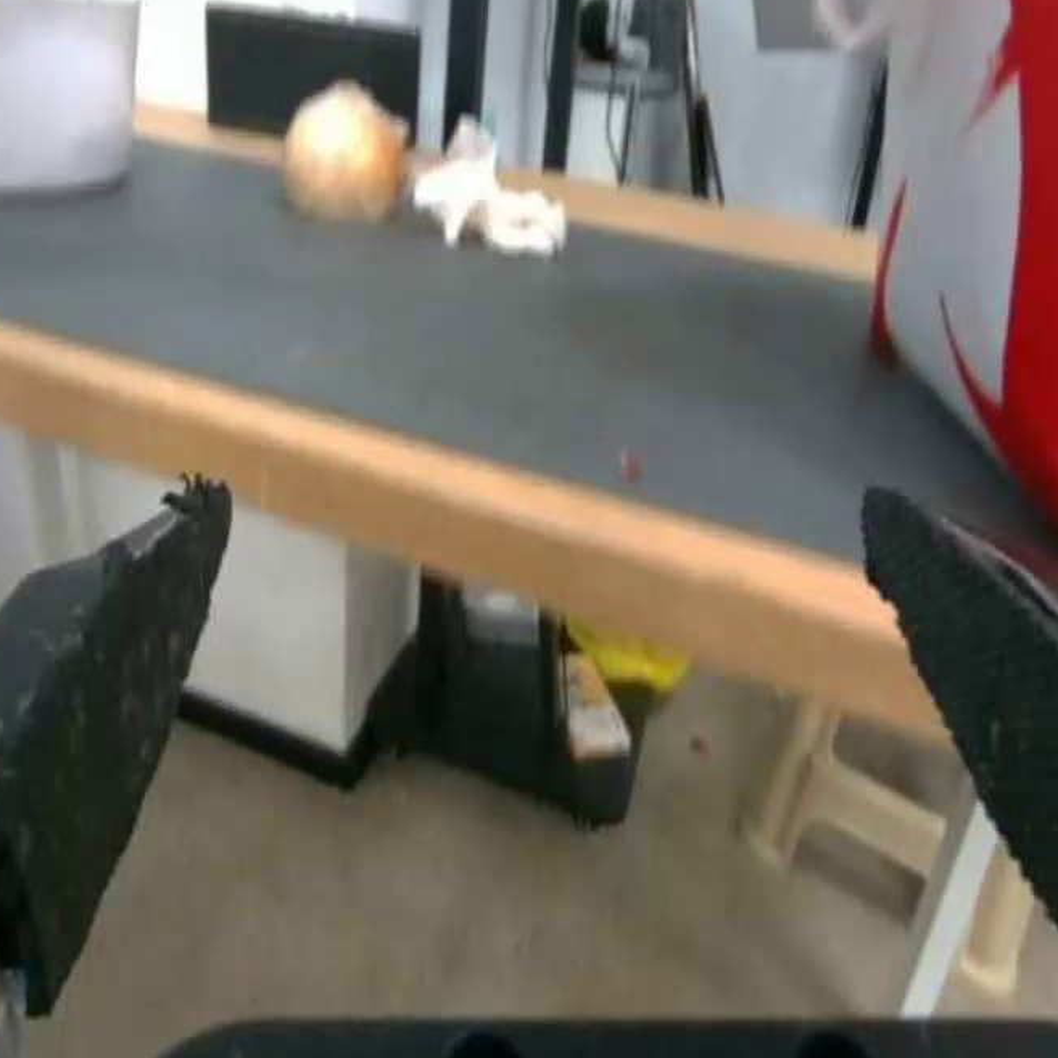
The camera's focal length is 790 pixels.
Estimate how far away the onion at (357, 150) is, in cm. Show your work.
Physical size ≈ 8.5 cm
Edge pixels: (284, 150), (405, 150)
Size in pixels = 405 − 284 = 121 px
Depth = focal length × physical size / size in pixels = 790 × 8.5 / 121 = 55.5 cm
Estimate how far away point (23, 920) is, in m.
0.077
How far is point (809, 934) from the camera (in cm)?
111.9
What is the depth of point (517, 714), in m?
1.304
